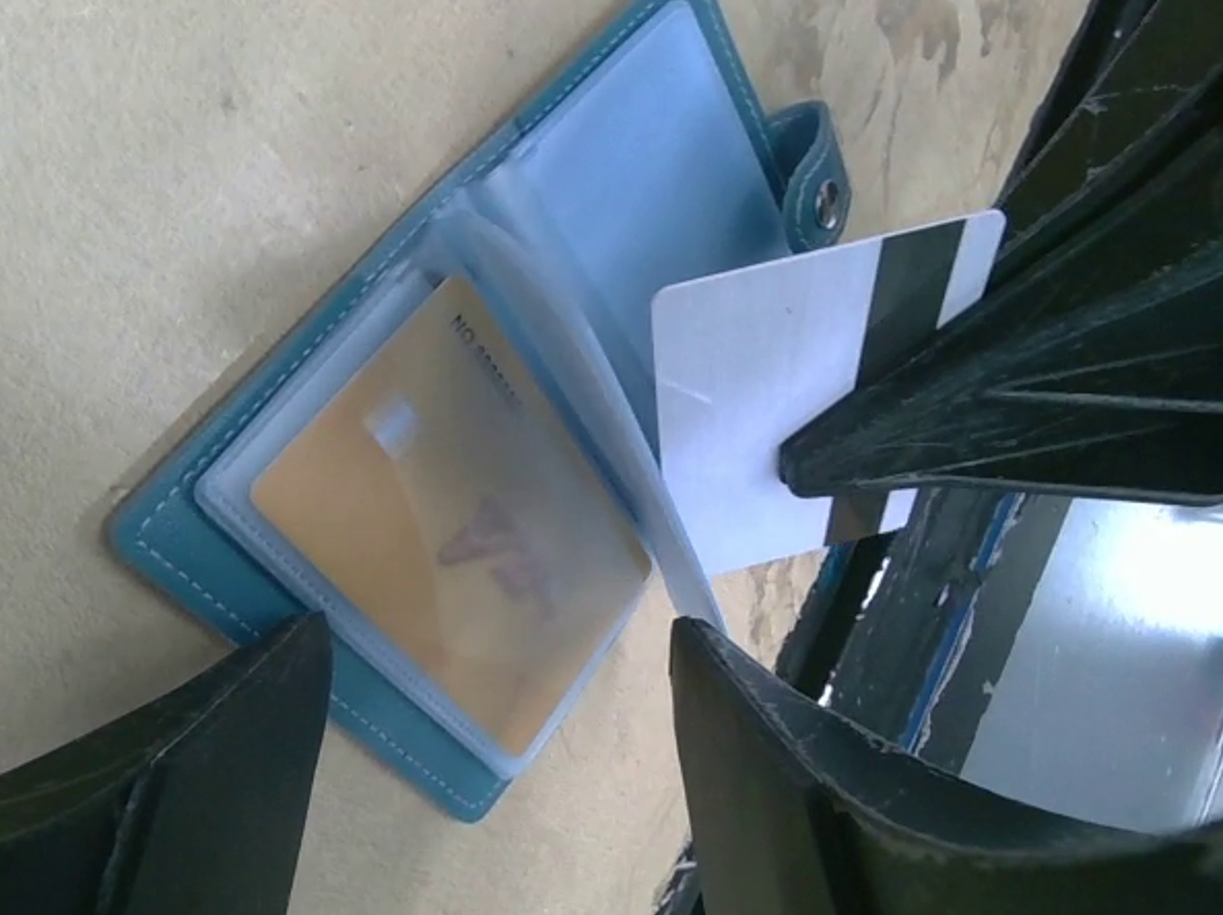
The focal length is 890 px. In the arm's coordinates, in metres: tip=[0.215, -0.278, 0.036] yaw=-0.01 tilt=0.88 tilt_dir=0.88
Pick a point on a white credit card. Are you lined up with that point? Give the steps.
White credit card: at (788, 330)
Going straight down, the gripper lands at: (435, 603)
Offset right in the image ≈ 0.037 m
Offset up in the image ≈ 0.050 m
Image right, in the arm's axes = (cos(yaw), sin(yaw)) = (cos(-0.01), sin(-0.01)) = (1.000, -0.010)
Image up, in the arm's axes = (-sin(yaw), cos(yaw)) = (0.010, 1.000)
Move = offset right · image right + offset up · image up = 0.037 · (1.000, -0.010) + 0.050 · (0.010, 1.000) = (0.037, 0.050) m
Target = tip + move = (0.215, -0.278) + (0.037, 0.050) = (0.252, -0.228) m
Distance to move = √(0.037² + 0.050²) = 0.062 m
Lined up (within 0.02 m)? 0.062 ≥ 0.02, so no
